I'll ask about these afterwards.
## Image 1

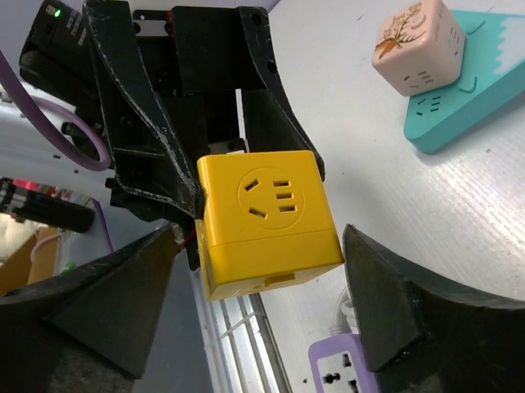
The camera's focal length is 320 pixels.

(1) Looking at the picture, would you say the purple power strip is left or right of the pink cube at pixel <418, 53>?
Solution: left
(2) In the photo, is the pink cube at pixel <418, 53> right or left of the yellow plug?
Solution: right
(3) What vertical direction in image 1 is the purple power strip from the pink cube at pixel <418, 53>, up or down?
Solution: down
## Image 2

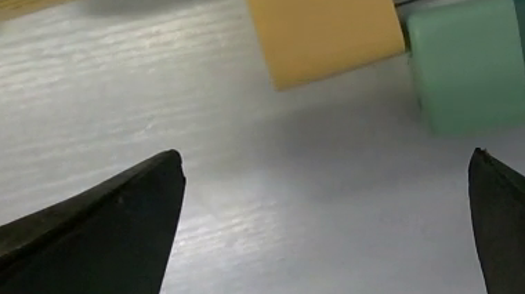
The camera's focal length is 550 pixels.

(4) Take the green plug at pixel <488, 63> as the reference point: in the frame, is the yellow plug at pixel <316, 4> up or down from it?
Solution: up
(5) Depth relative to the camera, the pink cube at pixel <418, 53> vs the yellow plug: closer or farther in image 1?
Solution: farther
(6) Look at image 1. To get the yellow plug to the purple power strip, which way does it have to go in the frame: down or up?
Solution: down
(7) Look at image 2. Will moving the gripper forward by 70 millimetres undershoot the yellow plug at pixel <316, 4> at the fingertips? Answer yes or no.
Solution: no
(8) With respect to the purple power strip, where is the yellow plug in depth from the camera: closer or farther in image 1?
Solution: closer
